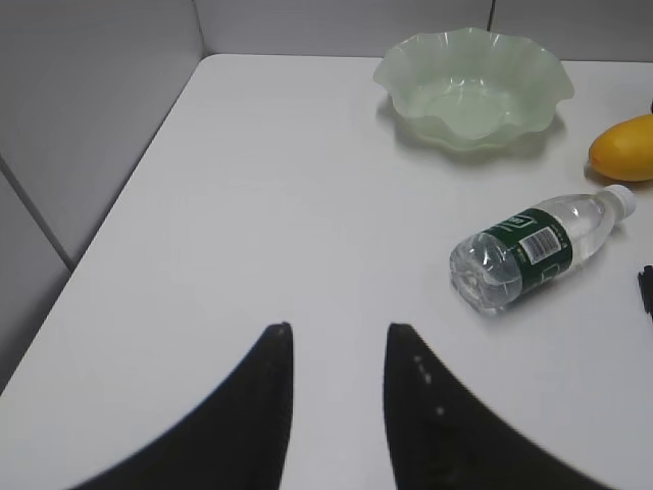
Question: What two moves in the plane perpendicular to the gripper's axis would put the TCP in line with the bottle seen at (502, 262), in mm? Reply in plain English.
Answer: It's 129 mm right and 89 mm down.

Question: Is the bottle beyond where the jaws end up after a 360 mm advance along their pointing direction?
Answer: No

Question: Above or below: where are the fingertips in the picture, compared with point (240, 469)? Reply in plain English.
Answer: The fingertips appear above point (240, 469) in the picture.

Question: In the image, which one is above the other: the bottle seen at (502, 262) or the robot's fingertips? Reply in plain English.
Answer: The bottle seen at (502, 262) appears above the robot's fingertips in the image.

